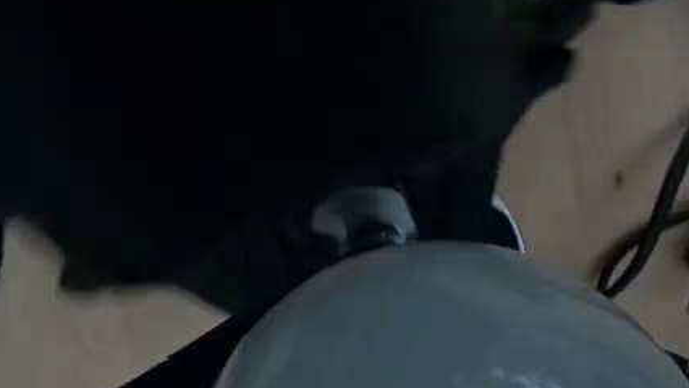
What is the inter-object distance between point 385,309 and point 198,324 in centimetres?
15.5

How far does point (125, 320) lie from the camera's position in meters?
0.198

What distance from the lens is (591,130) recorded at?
0.617 ft

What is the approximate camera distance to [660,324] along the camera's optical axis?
0.192 m

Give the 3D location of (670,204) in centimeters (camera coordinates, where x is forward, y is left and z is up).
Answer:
(18.8, -11.9, -0.4)

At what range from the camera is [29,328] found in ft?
0.657

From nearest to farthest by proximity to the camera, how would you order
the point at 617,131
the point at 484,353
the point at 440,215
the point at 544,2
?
the point at 484,353, the point at 544,2, the point at 440,215, the point at 617,131

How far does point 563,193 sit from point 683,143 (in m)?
0.046

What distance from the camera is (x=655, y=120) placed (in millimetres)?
187

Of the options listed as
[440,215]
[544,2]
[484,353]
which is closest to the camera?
[484,353]

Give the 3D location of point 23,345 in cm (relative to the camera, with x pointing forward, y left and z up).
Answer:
(20.1, 12.3, -5.8)

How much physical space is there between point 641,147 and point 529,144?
41mm

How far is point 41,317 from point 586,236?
0.207 m

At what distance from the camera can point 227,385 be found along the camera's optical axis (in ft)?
0.208

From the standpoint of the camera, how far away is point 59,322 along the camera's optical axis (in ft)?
0.655

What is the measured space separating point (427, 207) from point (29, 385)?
17.4cm

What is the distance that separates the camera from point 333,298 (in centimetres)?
6.2

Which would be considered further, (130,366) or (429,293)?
(130,366)

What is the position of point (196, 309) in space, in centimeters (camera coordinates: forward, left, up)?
(19.7, 5.5, -4.4)

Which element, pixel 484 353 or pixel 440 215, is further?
pixel 440 215

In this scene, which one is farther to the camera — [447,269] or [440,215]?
[440,215]

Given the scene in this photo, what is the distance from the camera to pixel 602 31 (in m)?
0.186
